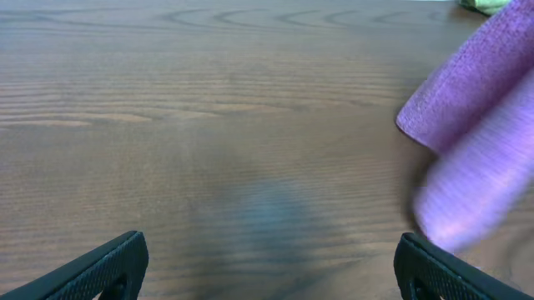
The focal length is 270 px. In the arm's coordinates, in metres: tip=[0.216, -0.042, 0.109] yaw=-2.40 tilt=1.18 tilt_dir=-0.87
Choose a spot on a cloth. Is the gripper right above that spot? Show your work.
Cloth: pixel (465, 113)
Where the gripper would land: below the image
Gap right in the image: about 0.208 m
Gap up in the image: about 0.172 m
Image right, in the arm's axes = (cos(yaw), sin(yaw)) = (cos(-2.40), sin(-2.40)) = (-0.737, -0.675)
Image up, in the arm's axes = (-sin(yaw), cos(yaw)) = (0.675, -0.737)
Move = gap right * image right + gap up * image up = 0.208 * (-0.737, -0.675) + 0.172 * (0.675, -0.737) = (-0.037, -0.267) m
New position = tip + move = (0.216, -0.042) + (-0.037, -0.267) = (0.179, -0.309) m
Length of the move = sqrt((-0.037)^2 + (-0.267)^2) = 0.270 m
Lined up (within 0.02 m)? 0.270 >= 0.02, so no
